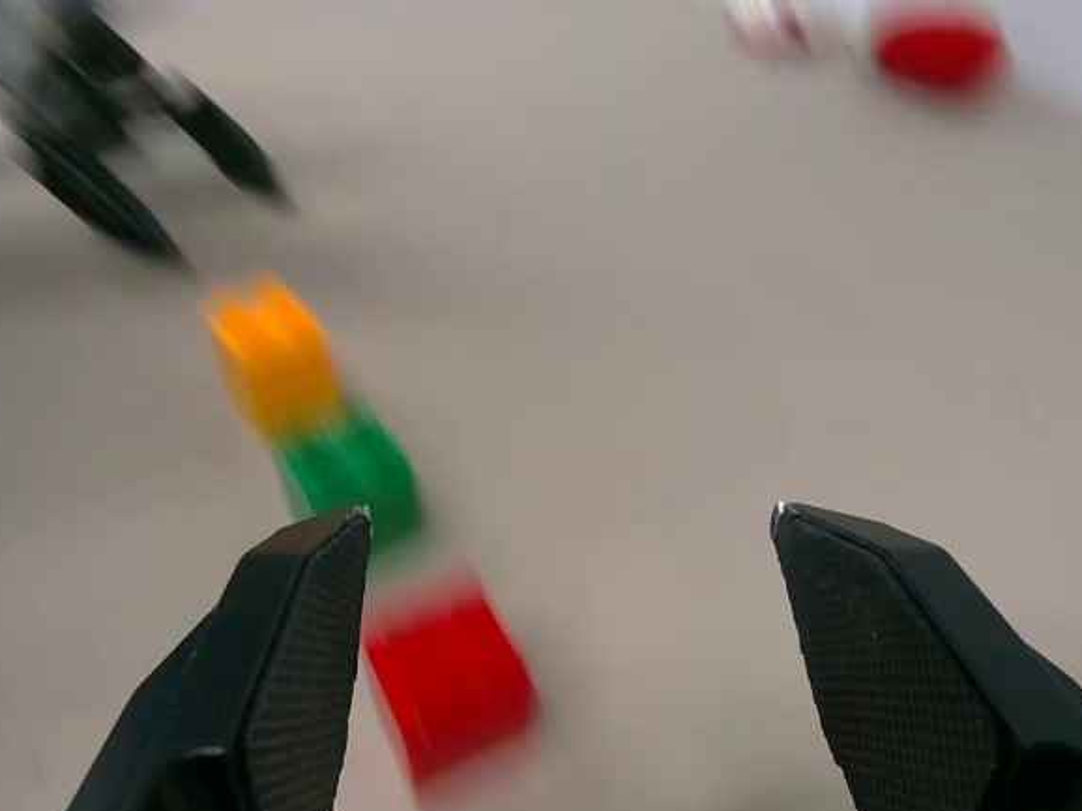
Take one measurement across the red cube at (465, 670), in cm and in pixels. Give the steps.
Real size ≈ 3.0 cm
Opposite edges: (386, 707), (515, 648)
Apparent size = √((515 - 386)² + (707 - 648)²) = 142 px
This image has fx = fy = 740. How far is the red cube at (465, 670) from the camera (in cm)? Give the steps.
Depth = focal length · real size / apparent size = 740 · 3.0 / 142 = 15.6 cm
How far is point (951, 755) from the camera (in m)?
0.06
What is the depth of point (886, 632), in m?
0.07
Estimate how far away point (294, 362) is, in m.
0.22
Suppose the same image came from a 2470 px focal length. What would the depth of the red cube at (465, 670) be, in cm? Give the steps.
Depth = focal length · real size / apparent size = 2470 · 3.0 / 142 = 52.2 cm
